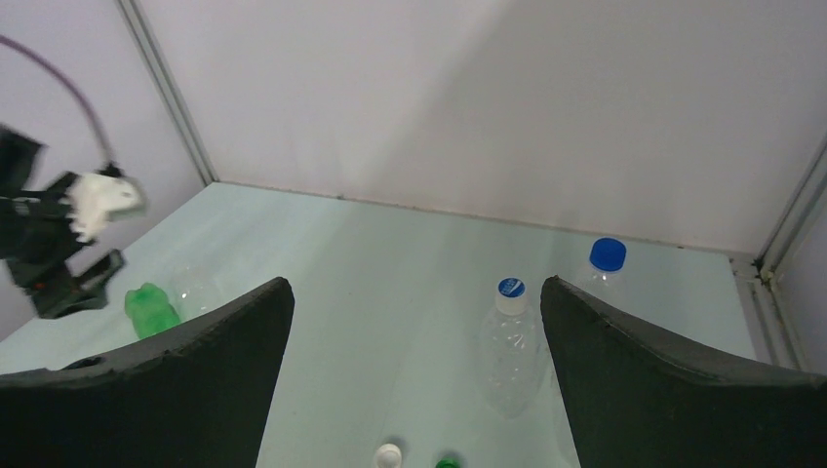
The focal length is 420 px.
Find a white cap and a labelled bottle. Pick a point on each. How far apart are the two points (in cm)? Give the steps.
White cap: pixel (512, 297), depth ≈ 37.9 cm
Labelled bottle: pixel (512, 363), depth ≈ 42.7 cm
Gap in the image plane ≈ 7.5 cm
Depth gap = 42.7 − 37.9 = 4.8 cm
Straight-line distance = √(gap in the image plane² + depth gap²) = √(7.5² + 4.8²) = 8.9 cm
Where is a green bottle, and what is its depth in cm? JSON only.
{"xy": [150, 311], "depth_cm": 63.2}
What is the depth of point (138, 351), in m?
0.084
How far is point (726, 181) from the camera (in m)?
0.638
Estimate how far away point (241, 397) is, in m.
0.107
